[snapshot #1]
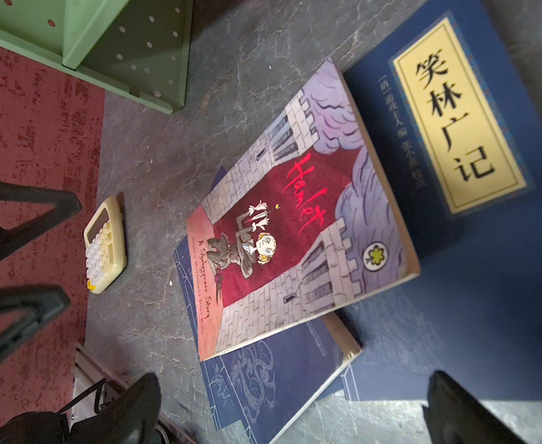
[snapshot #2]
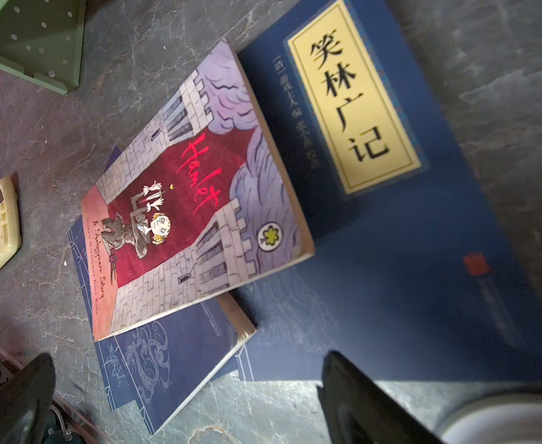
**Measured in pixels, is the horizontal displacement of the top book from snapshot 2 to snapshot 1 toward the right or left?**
right

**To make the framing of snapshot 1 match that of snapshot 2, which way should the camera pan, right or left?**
right

